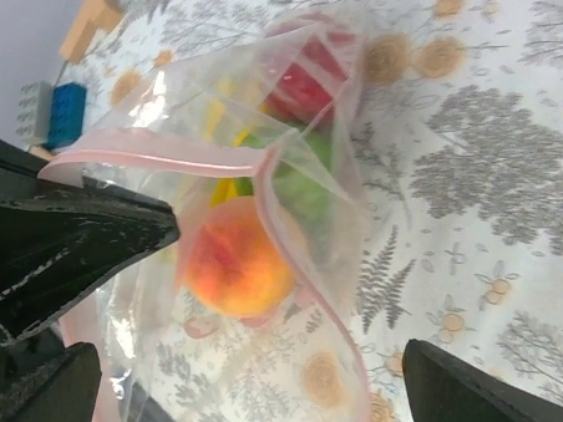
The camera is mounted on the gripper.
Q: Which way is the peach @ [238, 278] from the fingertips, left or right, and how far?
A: left by 0.8 centimetres
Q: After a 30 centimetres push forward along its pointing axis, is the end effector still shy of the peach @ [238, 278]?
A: no
